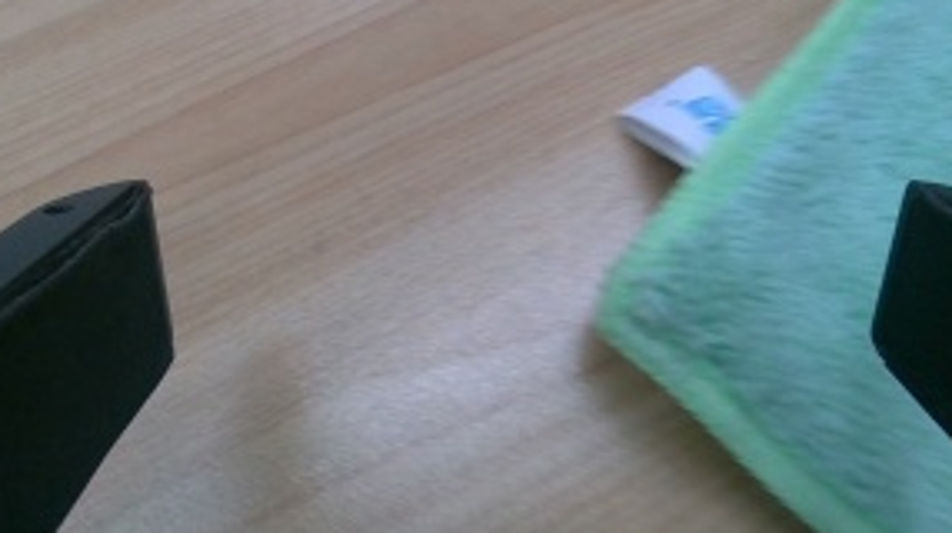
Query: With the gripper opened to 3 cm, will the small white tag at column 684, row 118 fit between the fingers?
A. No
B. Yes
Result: B. Yes
